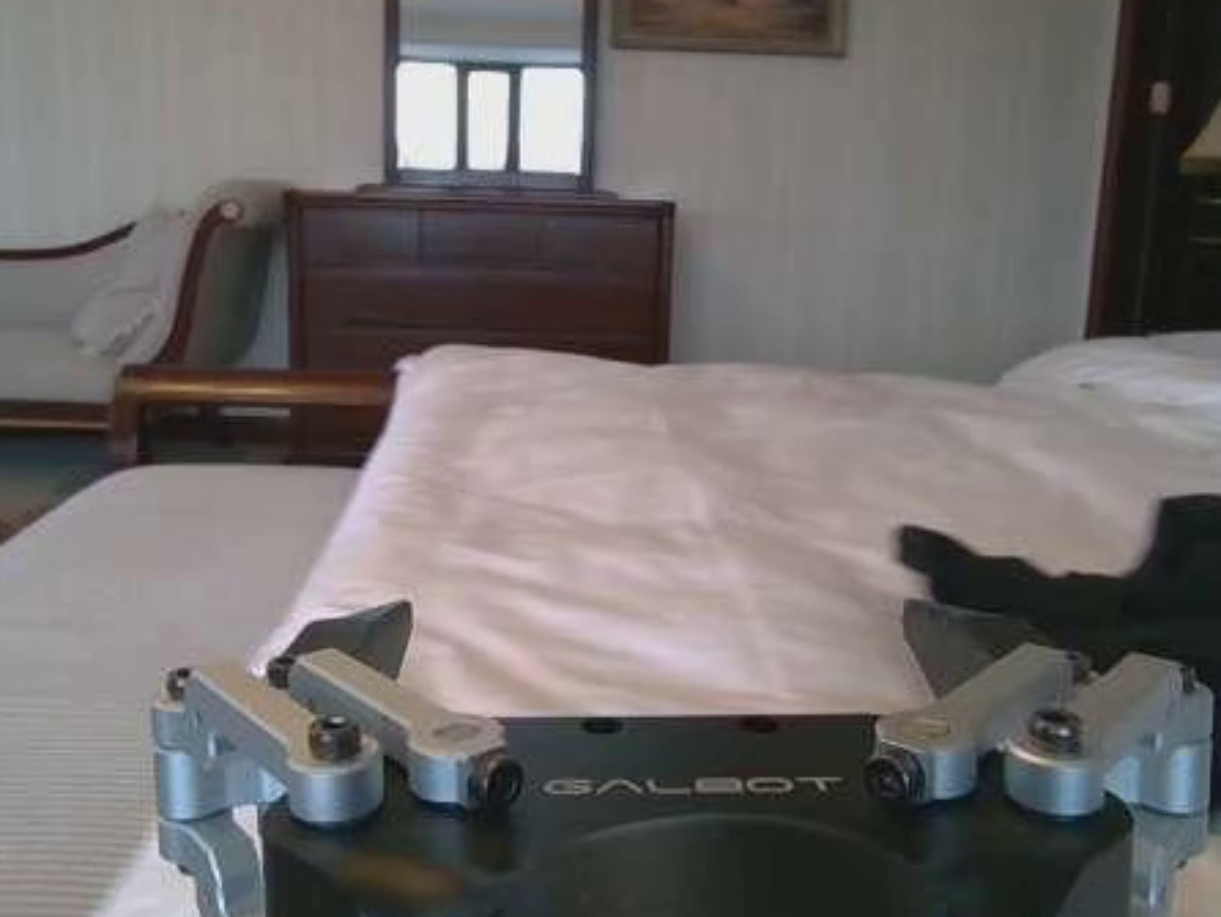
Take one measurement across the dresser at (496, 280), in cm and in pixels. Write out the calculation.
Real size: about 112.9 cm
Endpoints: (291, 280), (669, 280)
Size in pixels = 669 - 291 = 378 px
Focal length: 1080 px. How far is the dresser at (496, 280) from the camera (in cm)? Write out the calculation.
Distance = focal length * real size / size in pixels = 1080 * 112.9 / 378 = 322.6 cm
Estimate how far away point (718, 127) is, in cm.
369.0
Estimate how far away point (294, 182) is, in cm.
362.7
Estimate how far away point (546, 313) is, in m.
3.267
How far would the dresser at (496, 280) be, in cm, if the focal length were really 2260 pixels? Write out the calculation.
Distance = focal length * real size / size in pixels = 2260 * 112.9 / 378 = 675.0 cm
